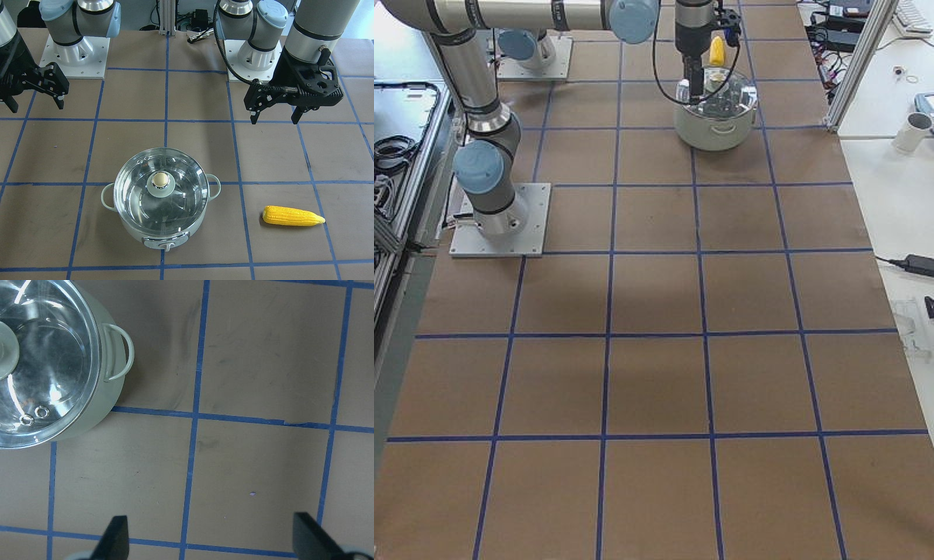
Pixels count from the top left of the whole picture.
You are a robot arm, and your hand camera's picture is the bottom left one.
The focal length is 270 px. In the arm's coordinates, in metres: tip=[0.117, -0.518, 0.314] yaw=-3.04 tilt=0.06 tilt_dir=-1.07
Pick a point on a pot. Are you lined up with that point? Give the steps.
Pot: at (100, 409)
Going straight down, the gripper lands at: (200, 447)
Error right in the picture ~ -0.142 m
Error up in the picture ~ 0.069 m
Picture right, in the arm's axes = (cos(yaw), sin(yaw)) = (cos(-3.04), sin(-3.04)) = (-0.995, -0.101)
Picture up, in the arm's axes = (-sin(yaw), cos(yaw)) = (0.101, -0.995)
Move = error right * picture right + error up * picture up = -0.142 * (-0.995, -0.101) + 0.069 * (0.101, -0.995) = (0.148, -0.054) m
Goal = tip + move = (0.117, -0.518) + (0.148, -0.054) = (0.265, -0.572) m
Length of the move = sqrt(0.148**2 + (-0.054)**2) = 0.158 m
Lined up (within 0.02 m)? 0.158 >= 0.02, so no
